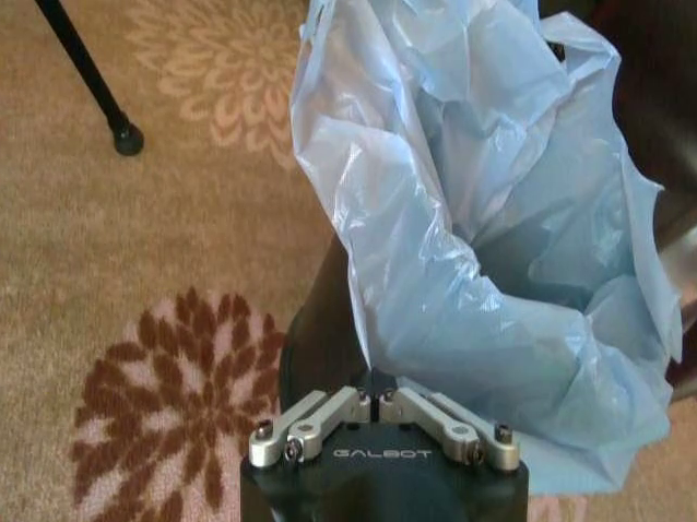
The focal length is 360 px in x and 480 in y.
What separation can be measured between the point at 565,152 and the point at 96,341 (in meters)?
0.44

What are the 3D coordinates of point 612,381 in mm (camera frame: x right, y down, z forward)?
(146, 50, 192)

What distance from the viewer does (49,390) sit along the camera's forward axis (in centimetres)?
30.7

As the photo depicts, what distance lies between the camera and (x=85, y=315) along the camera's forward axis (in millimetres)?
347

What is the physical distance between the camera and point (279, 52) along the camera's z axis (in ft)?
2.24

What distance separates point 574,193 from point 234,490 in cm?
35.8

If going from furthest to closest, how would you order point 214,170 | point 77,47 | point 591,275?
point 214,170
point 77,47
point 591,275

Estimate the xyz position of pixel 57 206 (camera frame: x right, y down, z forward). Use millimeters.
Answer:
(-316, -44, 388)

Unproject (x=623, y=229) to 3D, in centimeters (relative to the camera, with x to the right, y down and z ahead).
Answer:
(21.4, -1.8, 27.3)

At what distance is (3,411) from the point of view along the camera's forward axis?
0.29 metres

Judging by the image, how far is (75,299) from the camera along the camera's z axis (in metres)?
0.35

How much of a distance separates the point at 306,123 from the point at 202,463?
255mm

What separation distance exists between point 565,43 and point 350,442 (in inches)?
11.99

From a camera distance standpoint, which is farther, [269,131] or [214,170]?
[269,131]

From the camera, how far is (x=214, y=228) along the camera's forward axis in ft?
1.49

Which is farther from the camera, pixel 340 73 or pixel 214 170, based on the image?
pixel 214 170

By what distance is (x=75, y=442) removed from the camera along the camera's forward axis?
0.30m

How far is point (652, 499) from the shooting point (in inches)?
21.07

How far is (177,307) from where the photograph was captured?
390 mm

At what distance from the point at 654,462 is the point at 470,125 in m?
0.60

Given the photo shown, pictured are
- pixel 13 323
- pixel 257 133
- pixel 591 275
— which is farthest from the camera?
pixel 257 133

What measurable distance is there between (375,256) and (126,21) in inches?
22.73

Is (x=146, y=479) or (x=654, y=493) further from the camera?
(x=654, y=493)
